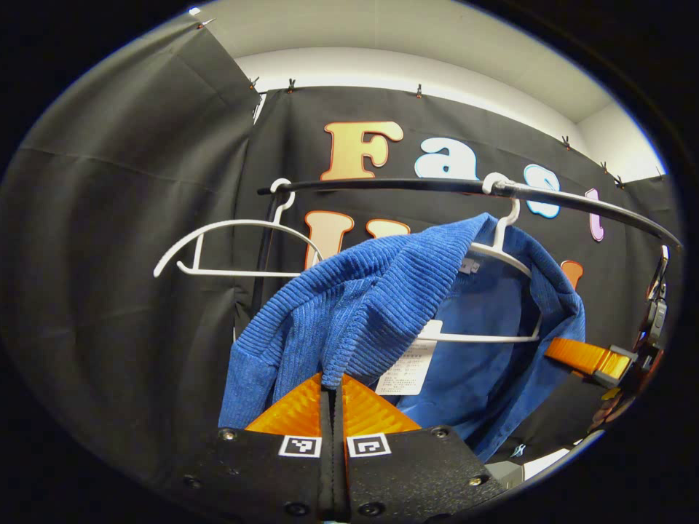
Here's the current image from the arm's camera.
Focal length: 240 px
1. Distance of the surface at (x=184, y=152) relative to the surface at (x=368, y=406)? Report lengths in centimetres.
Close to 78.1 cm.
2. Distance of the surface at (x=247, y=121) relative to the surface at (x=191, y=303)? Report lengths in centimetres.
Close to 84.2 cm.
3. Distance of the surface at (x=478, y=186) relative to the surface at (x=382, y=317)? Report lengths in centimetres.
Close to 19.2 cm.
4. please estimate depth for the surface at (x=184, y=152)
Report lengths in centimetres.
Approximately 48.8 cm.
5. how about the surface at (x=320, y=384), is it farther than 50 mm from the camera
Yes
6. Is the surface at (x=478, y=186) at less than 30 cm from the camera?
Yes
